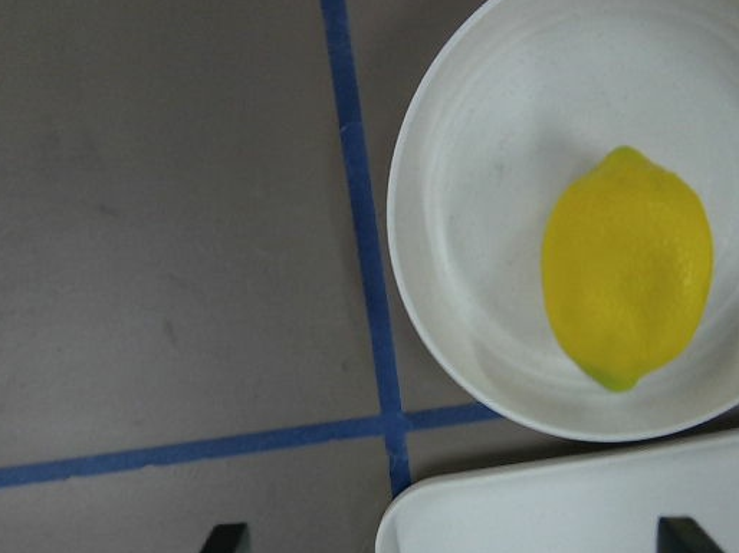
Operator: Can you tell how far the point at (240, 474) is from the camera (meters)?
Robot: 0.314
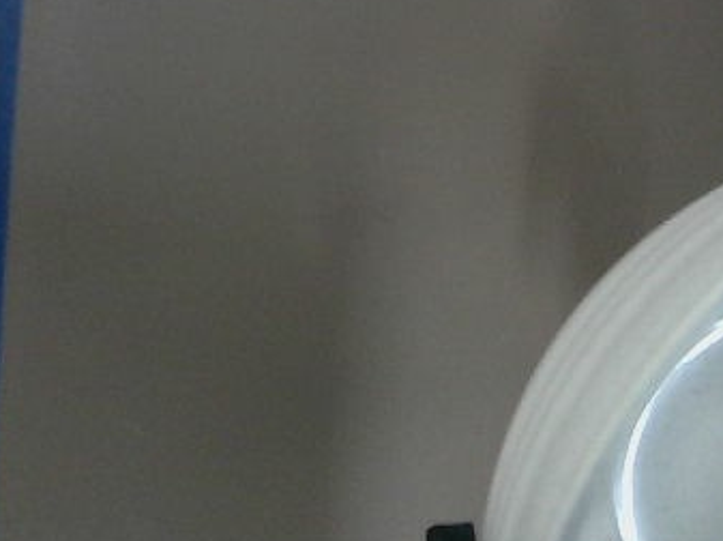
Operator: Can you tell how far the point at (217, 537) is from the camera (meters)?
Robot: 0.248
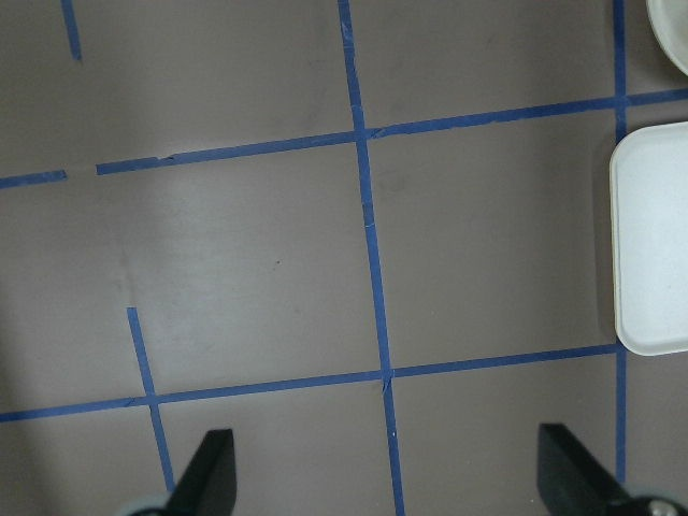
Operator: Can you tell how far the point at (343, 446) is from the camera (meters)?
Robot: 0.529
